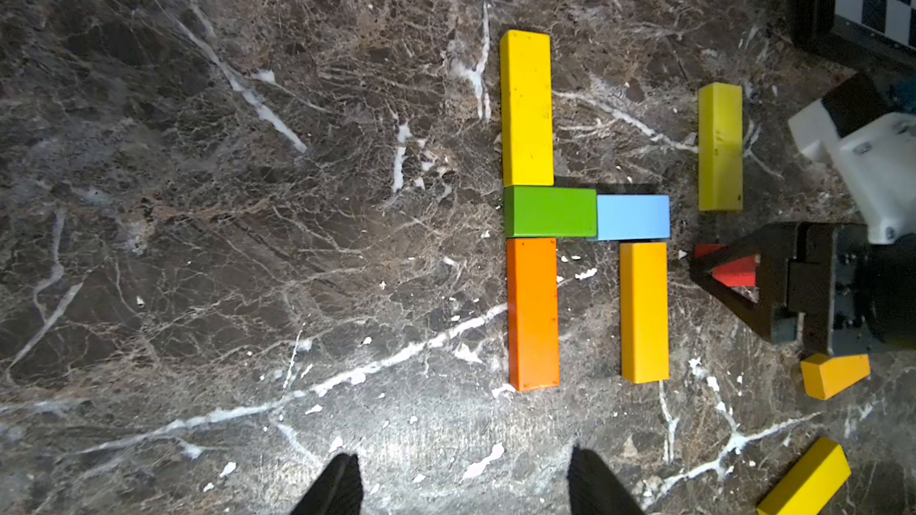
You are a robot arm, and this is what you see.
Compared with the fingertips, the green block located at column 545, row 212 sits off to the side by 54mm right.
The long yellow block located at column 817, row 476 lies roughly 392mm from the fingertips.
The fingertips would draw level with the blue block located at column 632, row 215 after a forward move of 188mm.
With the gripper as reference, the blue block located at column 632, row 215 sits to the right.
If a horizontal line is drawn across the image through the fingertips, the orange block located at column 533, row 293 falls above it.
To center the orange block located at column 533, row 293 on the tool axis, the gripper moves 46mm right and 51mm down.
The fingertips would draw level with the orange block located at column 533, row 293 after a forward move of 147mm.
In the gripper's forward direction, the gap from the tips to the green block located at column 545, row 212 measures 170mm.
